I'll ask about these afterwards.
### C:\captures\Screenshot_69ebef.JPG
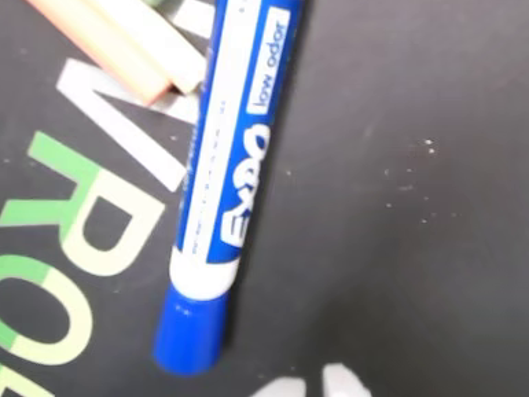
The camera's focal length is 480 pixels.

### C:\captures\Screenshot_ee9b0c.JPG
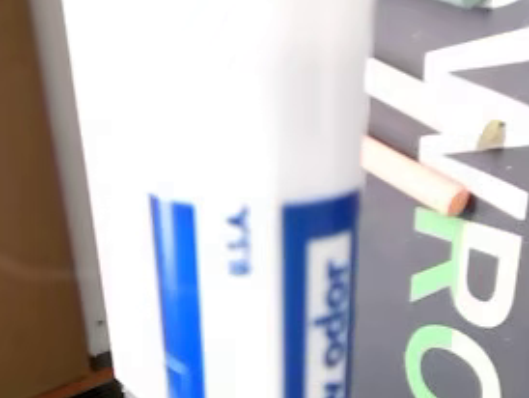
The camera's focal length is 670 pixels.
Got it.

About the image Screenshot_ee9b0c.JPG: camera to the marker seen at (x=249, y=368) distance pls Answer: 0.064m.
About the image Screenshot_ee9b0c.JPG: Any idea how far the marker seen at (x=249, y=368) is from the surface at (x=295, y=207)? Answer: 0.017m.
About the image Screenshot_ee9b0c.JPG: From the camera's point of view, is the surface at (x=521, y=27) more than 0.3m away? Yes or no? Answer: No.
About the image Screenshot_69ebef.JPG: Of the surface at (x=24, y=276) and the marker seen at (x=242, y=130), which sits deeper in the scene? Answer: The surface at (x=24, y=276).
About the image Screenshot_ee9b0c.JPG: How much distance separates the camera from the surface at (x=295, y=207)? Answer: 0.061m.
